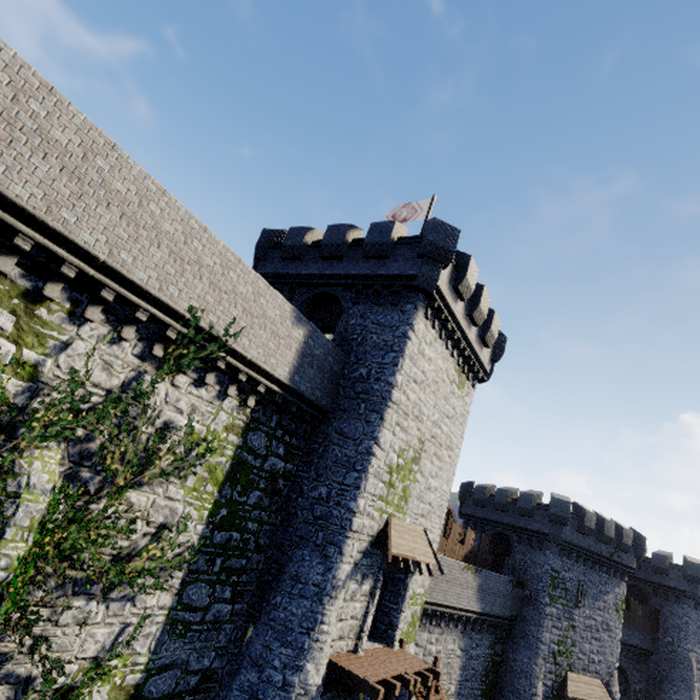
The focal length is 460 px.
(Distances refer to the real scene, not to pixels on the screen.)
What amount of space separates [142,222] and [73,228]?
5.51 ft

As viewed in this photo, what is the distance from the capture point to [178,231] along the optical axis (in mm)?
12227

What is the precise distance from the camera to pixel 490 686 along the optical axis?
3208 cm

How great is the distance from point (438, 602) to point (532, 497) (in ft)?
44.1

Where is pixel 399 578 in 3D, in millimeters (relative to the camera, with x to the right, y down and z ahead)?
(2249, 10327, 20823)

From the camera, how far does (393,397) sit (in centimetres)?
1808

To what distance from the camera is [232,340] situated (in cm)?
1417

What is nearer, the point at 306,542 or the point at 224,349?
the point at 224,349

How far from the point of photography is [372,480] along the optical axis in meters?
17.2

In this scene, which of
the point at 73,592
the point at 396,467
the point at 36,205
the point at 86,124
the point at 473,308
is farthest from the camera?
the point at 473,308

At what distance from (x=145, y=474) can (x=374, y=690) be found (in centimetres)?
1000

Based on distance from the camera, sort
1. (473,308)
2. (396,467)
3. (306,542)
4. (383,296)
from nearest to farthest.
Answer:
(306,542) < (396,467) < (383,296) < (473,308)

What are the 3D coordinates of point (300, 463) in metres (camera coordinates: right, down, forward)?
(-1.94, 4.50, 18.34)

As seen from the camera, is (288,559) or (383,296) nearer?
(288,559)

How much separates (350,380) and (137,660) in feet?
36.9

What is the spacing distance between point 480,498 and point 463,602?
12.8 meters

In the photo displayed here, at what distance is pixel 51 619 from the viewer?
1109 centimetres

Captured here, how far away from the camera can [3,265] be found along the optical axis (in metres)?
9.38

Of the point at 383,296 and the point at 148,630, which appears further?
the point at 383,296

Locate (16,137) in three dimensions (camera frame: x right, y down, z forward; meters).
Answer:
(-6.59, -4.22, 9.05)

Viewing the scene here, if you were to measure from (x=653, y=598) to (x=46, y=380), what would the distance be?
55.4 m

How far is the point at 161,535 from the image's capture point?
43.8 feet

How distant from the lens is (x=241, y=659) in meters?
15.6
